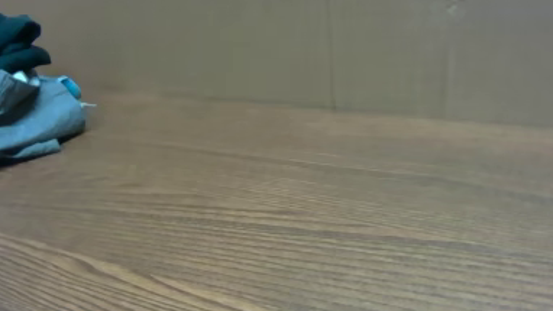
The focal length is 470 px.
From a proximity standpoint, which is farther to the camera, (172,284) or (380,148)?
(380,148)

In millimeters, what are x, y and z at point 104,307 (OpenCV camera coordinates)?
(-131, 116, 353)

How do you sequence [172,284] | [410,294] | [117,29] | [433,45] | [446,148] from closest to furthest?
[410,294] < [172,284] < [446,148] < [433,45] < [117,29]

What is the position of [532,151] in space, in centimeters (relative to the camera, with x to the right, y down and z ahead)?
(28.0, -0.4, 50.7)

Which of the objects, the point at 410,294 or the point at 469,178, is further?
the point at 469,178

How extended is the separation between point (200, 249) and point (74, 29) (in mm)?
557

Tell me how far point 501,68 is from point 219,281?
0.408 metres

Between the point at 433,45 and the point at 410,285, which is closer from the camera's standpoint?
the point at 410,285

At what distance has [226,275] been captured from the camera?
37.4 cm

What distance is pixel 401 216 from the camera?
1.387 feet

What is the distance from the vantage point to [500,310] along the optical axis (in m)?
0.314

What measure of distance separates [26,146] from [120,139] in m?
0.113

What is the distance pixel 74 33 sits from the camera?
805mm

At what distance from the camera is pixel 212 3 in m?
0.669

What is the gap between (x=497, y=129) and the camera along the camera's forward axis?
56.2 centimetres

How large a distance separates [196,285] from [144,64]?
0.497 metres

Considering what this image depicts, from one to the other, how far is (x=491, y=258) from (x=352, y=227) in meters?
0.116

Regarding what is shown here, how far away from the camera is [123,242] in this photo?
42.6 centimetres

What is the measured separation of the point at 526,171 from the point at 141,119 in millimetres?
510

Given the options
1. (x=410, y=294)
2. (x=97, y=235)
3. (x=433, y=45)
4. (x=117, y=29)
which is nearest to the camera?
(x=410, y=294)

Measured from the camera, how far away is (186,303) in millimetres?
349

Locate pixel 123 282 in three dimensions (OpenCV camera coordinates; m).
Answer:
(-0.124, 0.104, 0.377)

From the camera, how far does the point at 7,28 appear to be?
62.0 centimetres
